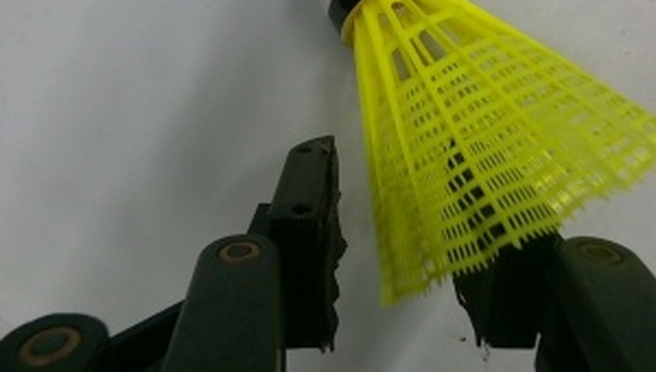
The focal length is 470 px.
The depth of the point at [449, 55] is 9.0 centimetres.
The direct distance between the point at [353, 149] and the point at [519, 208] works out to 6.4 centimetres.
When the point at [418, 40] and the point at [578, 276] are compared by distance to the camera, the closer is the point at [578, 276].
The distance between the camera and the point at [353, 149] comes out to 12.4 centimetres.
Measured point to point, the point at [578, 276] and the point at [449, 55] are 4.7 centimetres apart.
